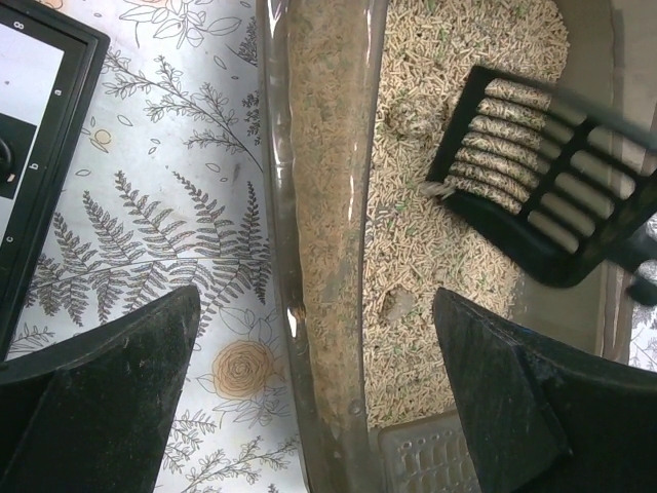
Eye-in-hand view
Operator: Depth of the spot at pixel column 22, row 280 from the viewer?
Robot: Looks like 18.7 centimetres.
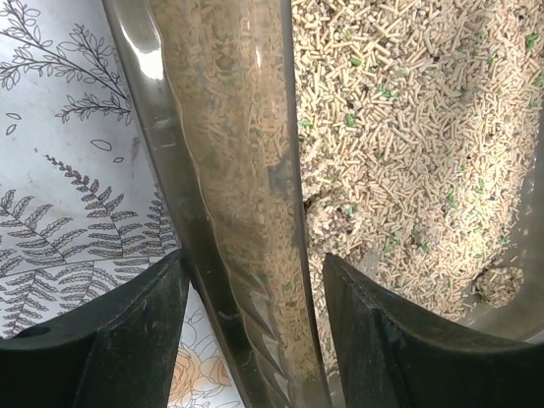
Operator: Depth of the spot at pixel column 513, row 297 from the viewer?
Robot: Looks like 28.9 centimetres.
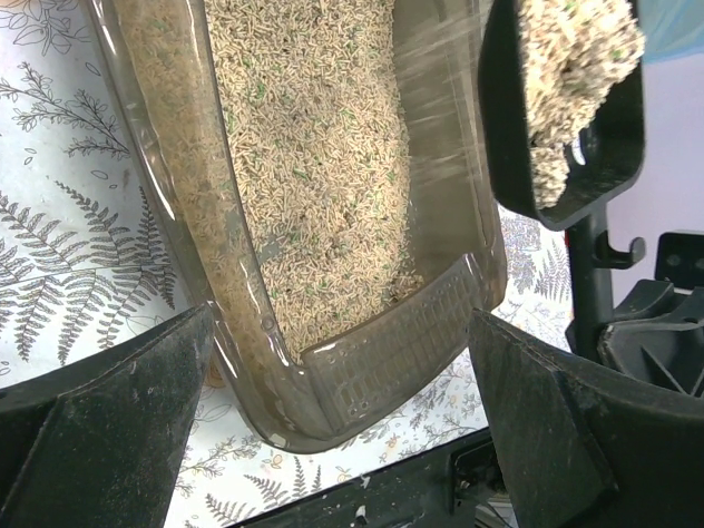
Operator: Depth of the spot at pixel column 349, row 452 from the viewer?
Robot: Looks like 37.9 centimetres.
